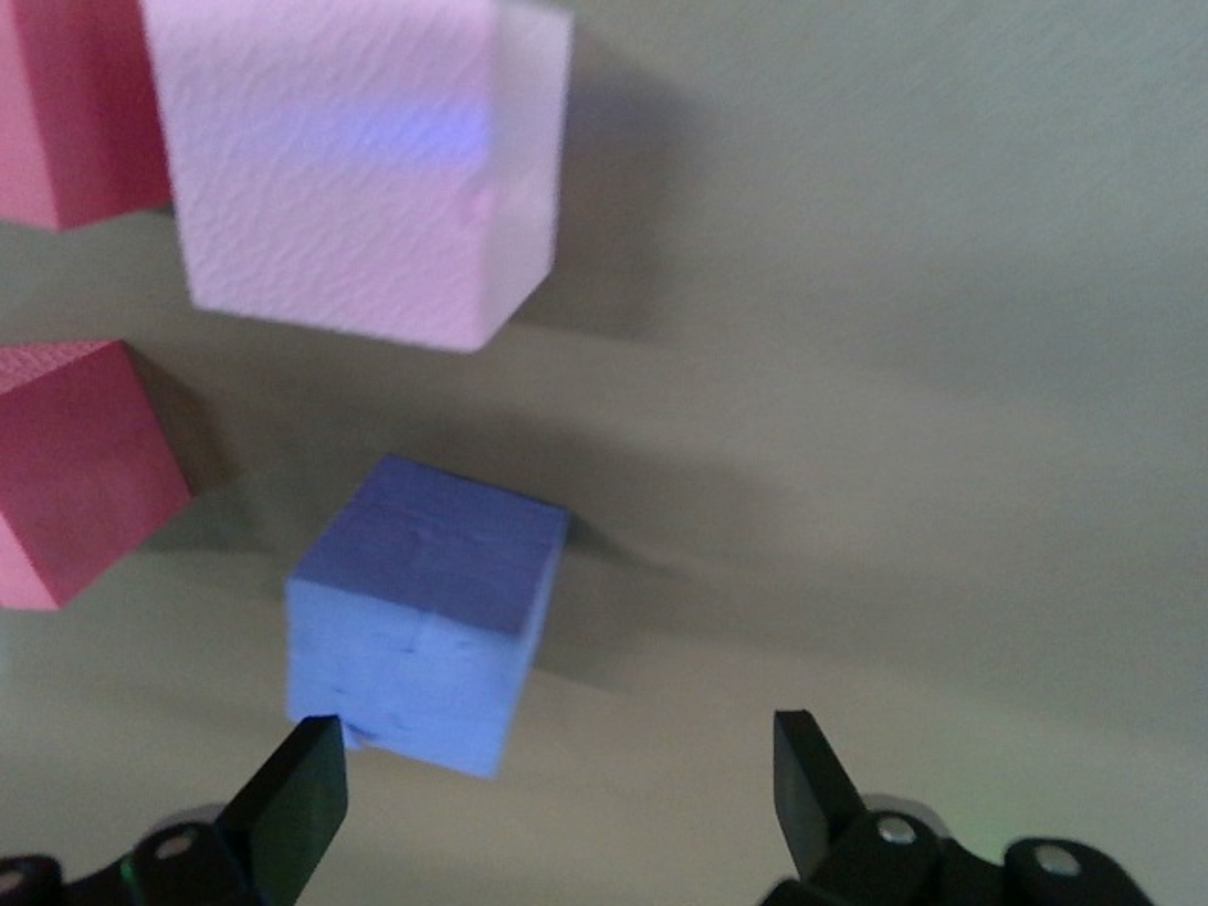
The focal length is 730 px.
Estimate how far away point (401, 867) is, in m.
0.345
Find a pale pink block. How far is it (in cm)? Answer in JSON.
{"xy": [367, 146], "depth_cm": 12.3}
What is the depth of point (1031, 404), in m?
0.191
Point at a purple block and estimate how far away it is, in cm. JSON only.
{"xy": [418, 603], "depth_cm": 17.8}
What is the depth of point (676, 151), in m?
0.175
